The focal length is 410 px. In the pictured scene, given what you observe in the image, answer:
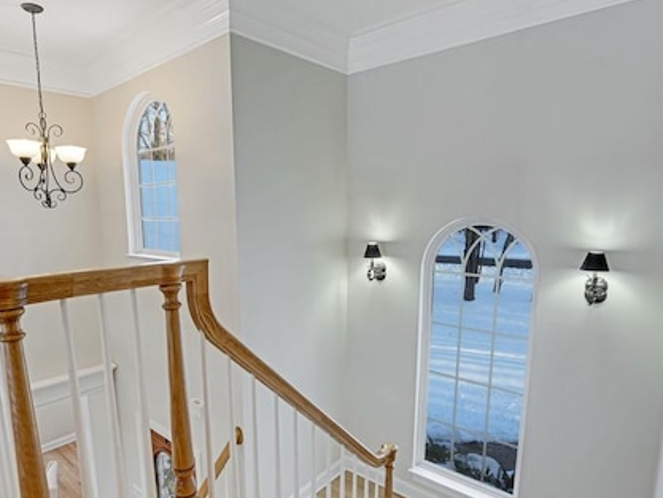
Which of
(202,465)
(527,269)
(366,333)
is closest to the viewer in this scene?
(202,465)

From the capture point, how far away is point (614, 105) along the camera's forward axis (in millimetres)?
2745

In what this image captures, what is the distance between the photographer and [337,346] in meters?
3.82

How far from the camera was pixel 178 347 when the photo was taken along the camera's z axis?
48.7 inches

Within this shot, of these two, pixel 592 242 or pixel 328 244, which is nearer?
pixel 592 242

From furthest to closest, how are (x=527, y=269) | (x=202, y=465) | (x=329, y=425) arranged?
(x=527, y=269) > (x=202, y=465) > (x=329, y=425)

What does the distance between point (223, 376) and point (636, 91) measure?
315 centimetres

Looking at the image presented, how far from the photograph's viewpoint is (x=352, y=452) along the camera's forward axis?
7.00ft

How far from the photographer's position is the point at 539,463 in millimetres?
3036

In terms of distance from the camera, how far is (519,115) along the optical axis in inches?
120

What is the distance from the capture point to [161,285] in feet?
3.87

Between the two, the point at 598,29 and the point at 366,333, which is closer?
the point at 598,29

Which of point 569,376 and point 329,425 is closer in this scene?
point 329,425

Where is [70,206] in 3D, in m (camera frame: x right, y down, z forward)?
(-2.65, -0.43, 3.90)

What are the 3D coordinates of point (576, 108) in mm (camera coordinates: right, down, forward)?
(1470, -841, 2856)

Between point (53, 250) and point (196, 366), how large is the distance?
2.02 m

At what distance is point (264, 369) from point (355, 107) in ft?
9.53

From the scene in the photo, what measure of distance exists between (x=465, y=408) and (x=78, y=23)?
427cm

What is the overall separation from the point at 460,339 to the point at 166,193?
2.82 metres

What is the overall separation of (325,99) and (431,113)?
0.86 meters

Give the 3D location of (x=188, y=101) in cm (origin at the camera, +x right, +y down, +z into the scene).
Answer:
(-110, -110, 310)

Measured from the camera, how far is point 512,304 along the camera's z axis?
322 cm

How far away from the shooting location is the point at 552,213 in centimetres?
294
